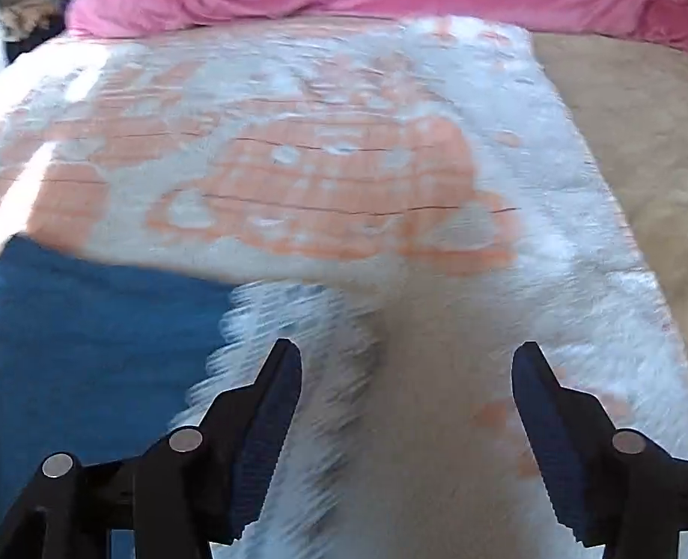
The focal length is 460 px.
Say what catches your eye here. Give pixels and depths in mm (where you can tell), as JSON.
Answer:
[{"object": "blurred lace hem", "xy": [293, 330]}, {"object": "blue leg", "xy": [59, 337], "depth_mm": 226}]

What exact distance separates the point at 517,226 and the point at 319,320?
0.462 ft

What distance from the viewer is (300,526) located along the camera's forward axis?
151 mm

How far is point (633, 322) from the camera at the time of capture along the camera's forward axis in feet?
0.65

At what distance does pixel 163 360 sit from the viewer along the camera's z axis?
0.674ft

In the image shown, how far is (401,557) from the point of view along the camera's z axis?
14.0cm

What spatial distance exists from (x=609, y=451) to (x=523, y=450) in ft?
0.35

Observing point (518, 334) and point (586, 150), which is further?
point (586, 150)

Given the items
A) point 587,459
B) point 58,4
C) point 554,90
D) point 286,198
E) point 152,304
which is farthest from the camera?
point 58,4

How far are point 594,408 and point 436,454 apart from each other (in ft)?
0.33

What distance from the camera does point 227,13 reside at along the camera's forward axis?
2.423ft

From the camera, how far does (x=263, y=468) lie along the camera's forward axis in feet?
0.28

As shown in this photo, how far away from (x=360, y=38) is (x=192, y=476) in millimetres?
604

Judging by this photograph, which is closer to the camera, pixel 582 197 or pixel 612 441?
pixel 612 441

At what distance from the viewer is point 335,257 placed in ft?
0.87

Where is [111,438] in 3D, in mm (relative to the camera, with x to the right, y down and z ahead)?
(-107, 73, 181)

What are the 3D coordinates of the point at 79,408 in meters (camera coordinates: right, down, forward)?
(-0.131, 0.065, 0.193)

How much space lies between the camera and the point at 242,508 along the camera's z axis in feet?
0.24
